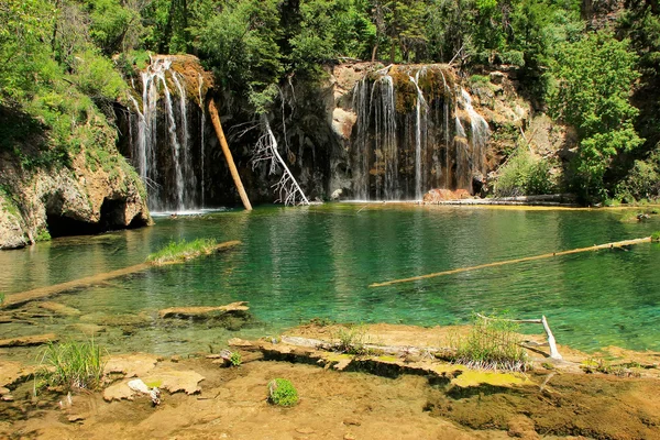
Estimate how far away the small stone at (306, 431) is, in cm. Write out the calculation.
Edges: (295, 430), (314, 431)
Actual span ≈ 19.9 cm
Span in pixels = √((314 - 295)² + (431 - 430)²) = 19 px
Focal length ≈ 530 px
Distance from the camera = focal length · actual span / span in pixels = 530 · 19.9 / 19 = 555.1 cm
